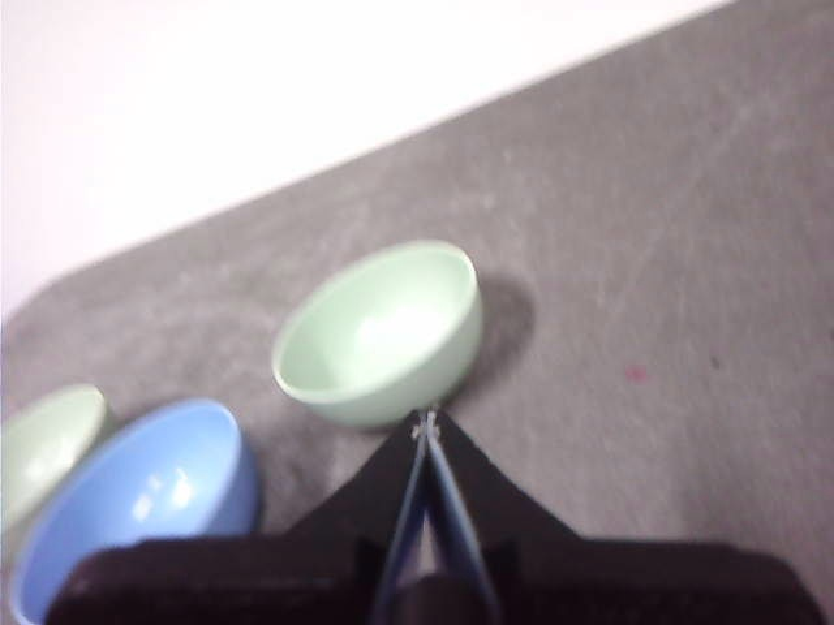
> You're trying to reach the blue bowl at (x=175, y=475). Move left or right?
Pretty sure it's left.
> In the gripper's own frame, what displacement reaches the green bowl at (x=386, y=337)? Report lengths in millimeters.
Shift 28 millimeters left, 95 millimeters down and 263 millimeters forward.
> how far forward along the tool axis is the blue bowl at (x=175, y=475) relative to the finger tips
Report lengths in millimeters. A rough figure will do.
Roughly 200 millimeters ahead of the tips.
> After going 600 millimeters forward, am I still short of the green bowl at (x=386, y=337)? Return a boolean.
false
